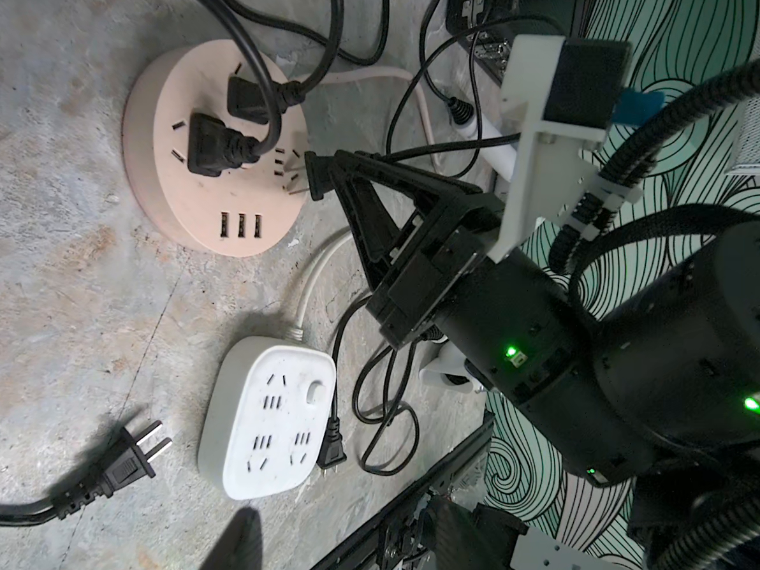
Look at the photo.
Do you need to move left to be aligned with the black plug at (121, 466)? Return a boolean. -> true
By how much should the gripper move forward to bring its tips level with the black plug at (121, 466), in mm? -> 96
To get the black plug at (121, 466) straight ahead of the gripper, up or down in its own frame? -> down
